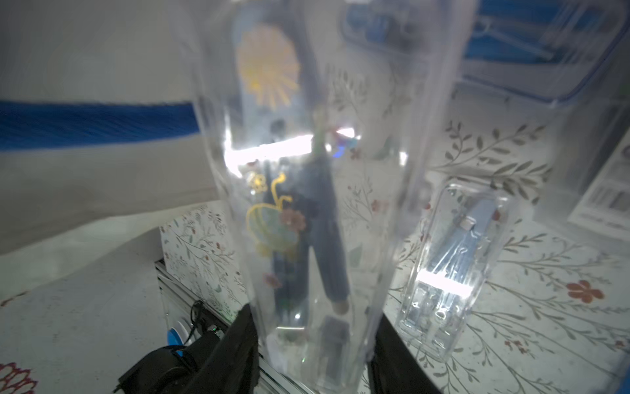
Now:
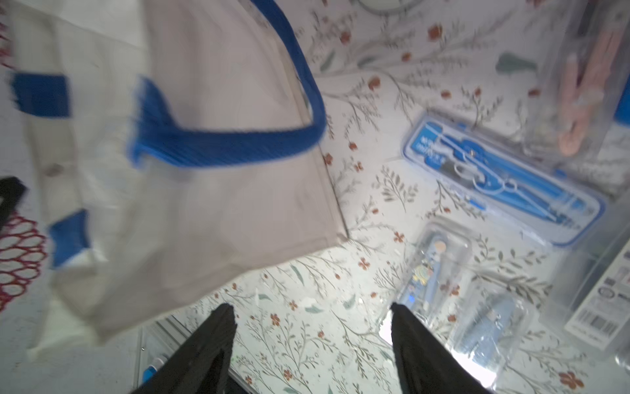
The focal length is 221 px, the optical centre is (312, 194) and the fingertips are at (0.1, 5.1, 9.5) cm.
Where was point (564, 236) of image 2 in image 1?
[566, 83]
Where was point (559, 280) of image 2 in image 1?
[564, 156]
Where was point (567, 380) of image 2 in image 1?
[579, 292]
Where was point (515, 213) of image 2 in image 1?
[492, 69]
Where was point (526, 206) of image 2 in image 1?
[505, 53]
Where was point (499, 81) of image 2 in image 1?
out of view
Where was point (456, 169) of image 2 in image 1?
[404, 32]
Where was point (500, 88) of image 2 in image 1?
out of view
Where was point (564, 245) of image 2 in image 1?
[567, 98]
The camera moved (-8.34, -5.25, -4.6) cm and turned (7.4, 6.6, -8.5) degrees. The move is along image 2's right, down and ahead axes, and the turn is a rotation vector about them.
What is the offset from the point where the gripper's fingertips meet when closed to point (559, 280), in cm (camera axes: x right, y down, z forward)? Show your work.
Same point in image 1: (564, 156)
Lens distortion: small, but non-square pixels can throw off triangulation
Estimated depth ≈ 18.9 cm
Right of the camera ≈ 21.3 cm
Down from the camera ≈ 6.9 cm
From the fingertips = (right, down, depth) - fingertips = (21.3, 6.9, 18.9) - (0.1, 5.1, 9.5) = (21.2, 1.8, 9.4) cm
Would closing now pinch that exact spot? no
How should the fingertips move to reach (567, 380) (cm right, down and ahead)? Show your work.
Same point in image 1: (579, 292)
Lens distortion: small
With the camera's turn undone = (579, 292) rotated by (-7.4, -6.6, 8.5) degrees = (523, 350)
Disparity in x = 523 - 567 = -44 px
Pixels from centre = 523 - 312 = 211 px
Depth = (focal length × move right - pixels from centre × move ahead) / disparity = (221 × (-8.34) - 211 × (-4.6)) / (-44) = (-1843.14 - (-970.6)) / (-44) = -872.54 / (-44) = 19.8 cm
Right of the camera ≈ 22.9 cm
Down from the camera ≈ 15.7 cm
From the fingertips = (right, down, depth) - fingertips = (22.9, 15.7, 19.8) - (0.1, 5.1, 9.5) = (22.8, 10.6, 10.3) cm
Would closing now pinch that exact spot? no
